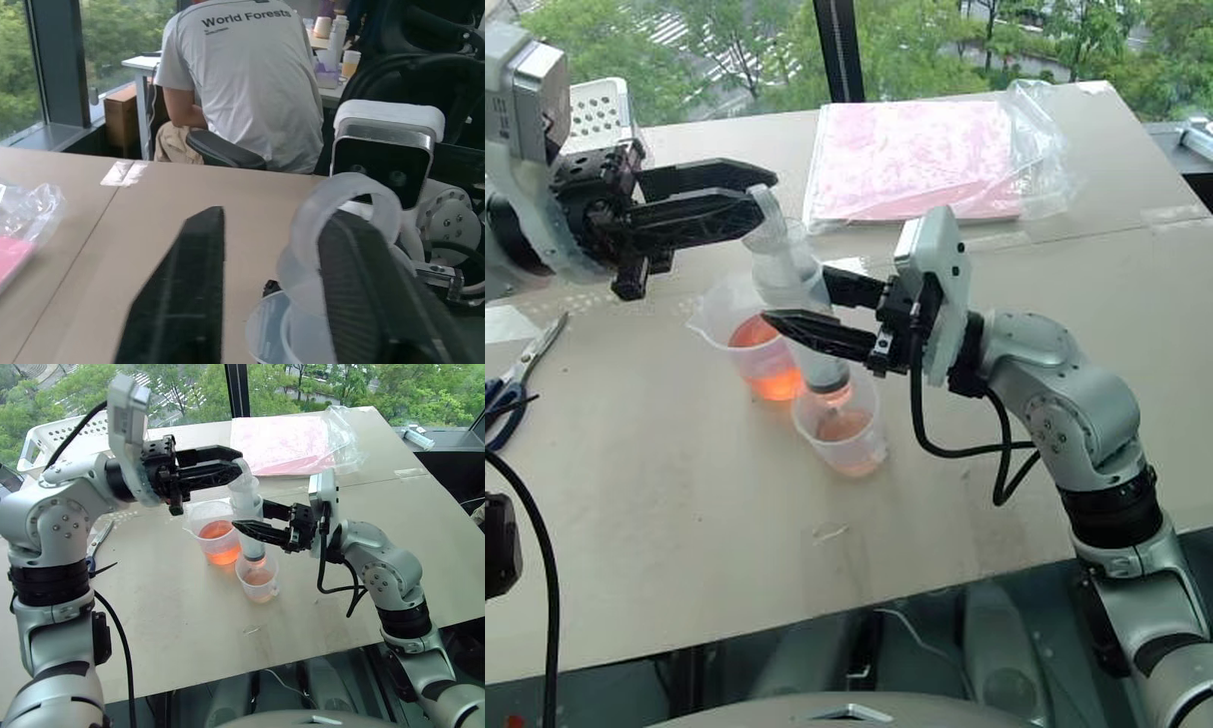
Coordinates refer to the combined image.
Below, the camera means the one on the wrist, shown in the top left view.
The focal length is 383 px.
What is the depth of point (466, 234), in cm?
26.3
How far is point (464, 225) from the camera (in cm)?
25.7
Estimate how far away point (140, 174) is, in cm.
62.4
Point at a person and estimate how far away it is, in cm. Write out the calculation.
Pixel: (243, 71)
Opposite edges: (166, 29), (318, 92)
Size in pixels = √((318 - 166)² + (92 - 29)²) = 165 px
Real size ≈ 44.6 cm
Depth = focal length × real size / size in pixels = 383 × 44.6 / 165 = 103.5 cm
